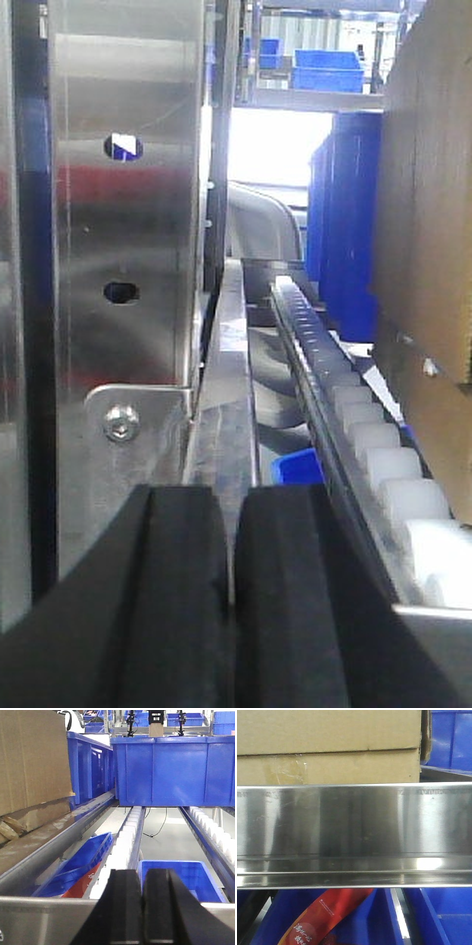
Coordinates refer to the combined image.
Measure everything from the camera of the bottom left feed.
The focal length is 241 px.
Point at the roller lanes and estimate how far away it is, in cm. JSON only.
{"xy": [227, 847], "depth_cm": 35.0}
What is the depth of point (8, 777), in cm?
32.1
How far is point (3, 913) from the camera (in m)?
0.186
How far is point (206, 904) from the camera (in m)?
0.184
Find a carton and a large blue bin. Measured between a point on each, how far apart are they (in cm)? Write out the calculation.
Carton: pixel (19, 773), depth ≈ 34.4 cm
Large blue bin: pixel (180, 769), depth ≈ 61.9 cm
Offset in the image plane ≈ 28.2 cm
Depth offset = 61.9 − 34.4 = 27.5 cm
Straight-line distance = √(offset in the image plane² + depth offset²) = √(28.2² + 27.5²) = 39.4 cm
